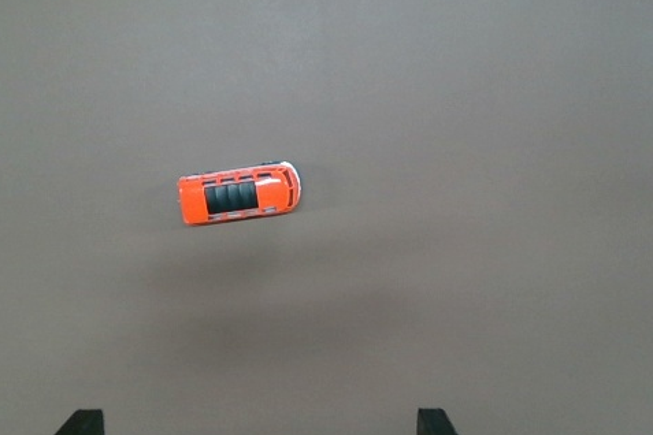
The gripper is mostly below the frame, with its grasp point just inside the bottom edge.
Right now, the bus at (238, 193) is 0.370m from the gripper tips.
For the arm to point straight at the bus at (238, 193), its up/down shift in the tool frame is 0.055m up.
